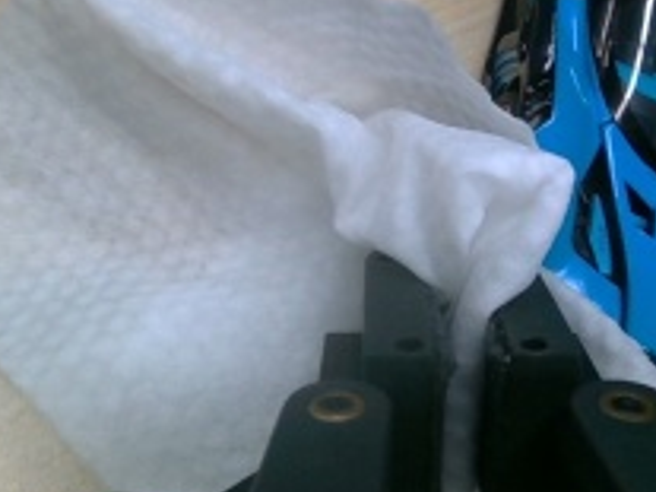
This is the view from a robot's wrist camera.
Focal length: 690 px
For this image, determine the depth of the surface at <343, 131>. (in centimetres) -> Roughly 9.7 centimetres
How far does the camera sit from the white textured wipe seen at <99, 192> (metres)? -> Roughly 0.098 metres
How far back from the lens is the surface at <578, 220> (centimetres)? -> Roughly 10.9 centimetres
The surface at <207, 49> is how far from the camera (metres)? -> Roughly 0.104 metres
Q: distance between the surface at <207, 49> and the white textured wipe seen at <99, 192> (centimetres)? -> Roughly 2.6 centimetres
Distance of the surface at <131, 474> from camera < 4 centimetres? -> Nope
